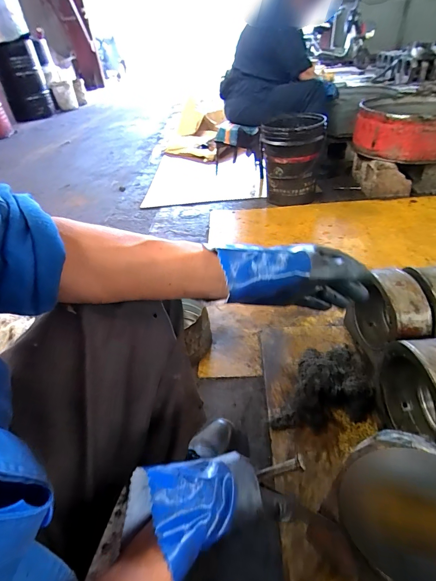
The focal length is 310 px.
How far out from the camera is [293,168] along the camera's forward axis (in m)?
1.506

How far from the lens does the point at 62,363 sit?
14.90 inches

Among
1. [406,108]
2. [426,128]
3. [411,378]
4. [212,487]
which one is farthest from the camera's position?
[406,108]

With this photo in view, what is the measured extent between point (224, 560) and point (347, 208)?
1.513 metres

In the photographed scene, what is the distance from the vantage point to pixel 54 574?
9.94 inches

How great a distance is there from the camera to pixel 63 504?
1.123 feet

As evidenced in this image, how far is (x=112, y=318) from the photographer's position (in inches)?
15.06

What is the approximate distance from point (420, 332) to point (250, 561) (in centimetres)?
55.7

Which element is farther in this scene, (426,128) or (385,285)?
(426,128)

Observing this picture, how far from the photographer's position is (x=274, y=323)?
0.998 m

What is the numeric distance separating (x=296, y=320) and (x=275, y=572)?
2.051 feet

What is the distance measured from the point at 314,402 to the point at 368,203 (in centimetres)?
122.9

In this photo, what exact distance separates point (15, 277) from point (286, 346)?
757mm

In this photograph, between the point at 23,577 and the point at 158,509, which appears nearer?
the point at 23,577

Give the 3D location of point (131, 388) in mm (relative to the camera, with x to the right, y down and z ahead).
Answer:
(-109, 123, 396)

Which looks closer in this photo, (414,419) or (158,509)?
(158,509)

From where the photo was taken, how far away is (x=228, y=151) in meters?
2.215

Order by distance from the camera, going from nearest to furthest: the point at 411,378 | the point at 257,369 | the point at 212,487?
the point at 212,487 < the point at 411,378 < the point at 257,369

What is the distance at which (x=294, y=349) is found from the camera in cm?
90.5

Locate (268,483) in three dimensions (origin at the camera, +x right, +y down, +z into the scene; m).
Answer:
(0.065, 0.246, 0.401)

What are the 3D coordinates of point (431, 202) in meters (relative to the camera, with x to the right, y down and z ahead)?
(1.077, -0.447, 1.588)

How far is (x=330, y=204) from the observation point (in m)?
1.606

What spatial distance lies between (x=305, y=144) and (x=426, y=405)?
3.927ft
